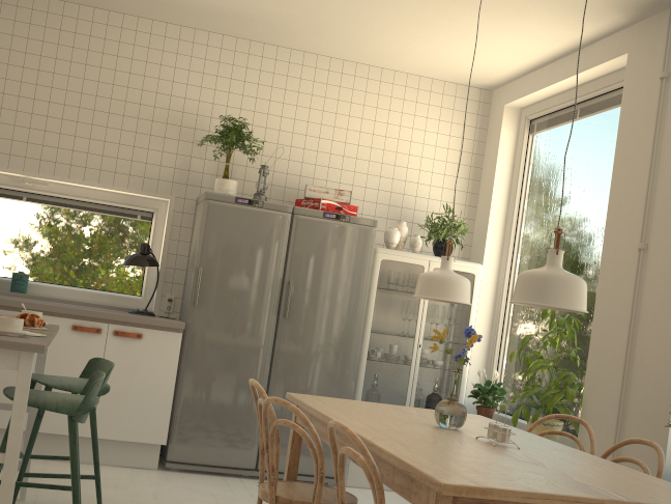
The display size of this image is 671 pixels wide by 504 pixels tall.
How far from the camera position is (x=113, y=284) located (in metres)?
6.26

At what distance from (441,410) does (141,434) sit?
2.78m

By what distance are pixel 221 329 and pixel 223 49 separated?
1.96 metres

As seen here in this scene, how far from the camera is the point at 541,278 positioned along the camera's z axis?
8.71 ft

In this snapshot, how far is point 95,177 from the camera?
6077 mm

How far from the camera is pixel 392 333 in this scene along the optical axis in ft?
20.0

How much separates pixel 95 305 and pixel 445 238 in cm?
242

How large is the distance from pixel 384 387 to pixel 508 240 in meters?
1.39

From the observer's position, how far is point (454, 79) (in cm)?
666

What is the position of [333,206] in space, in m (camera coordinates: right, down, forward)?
(-0.01, -0.29, 6.04)

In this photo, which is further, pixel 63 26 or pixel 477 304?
pixel 477 304

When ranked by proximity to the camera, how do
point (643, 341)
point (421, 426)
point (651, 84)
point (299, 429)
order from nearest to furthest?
point (299, 429), point (421, 426), point (643, 341), point (651, 84)

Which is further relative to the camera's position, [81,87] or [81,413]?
[81,87]

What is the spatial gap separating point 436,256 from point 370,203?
26.5 inches

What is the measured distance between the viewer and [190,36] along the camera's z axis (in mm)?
6265

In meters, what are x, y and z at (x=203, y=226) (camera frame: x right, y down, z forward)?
(-0.83, -0.16, 5.74)

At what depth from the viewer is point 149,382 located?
558 centimetres

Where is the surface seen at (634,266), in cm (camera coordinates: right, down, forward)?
(152, 7, 469)

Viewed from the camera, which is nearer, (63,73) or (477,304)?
(63,73)

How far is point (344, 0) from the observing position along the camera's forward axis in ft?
17.4

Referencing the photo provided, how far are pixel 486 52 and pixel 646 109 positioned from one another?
4.56ft

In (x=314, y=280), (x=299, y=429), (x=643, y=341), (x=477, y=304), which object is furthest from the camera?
(x=477, y=304)

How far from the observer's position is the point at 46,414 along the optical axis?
5.42m
